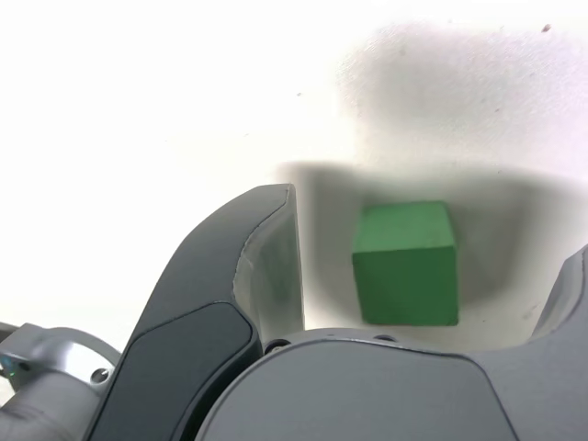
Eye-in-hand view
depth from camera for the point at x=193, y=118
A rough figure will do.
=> approximately 18cm
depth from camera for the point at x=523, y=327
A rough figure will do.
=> approximately 19cm
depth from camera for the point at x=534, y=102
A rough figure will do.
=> approximately 14cm
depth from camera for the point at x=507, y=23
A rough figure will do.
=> approximately 13cm
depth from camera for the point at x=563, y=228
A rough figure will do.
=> approximately 16cm
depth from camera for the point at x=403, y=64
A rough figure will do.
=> approximately 14cm
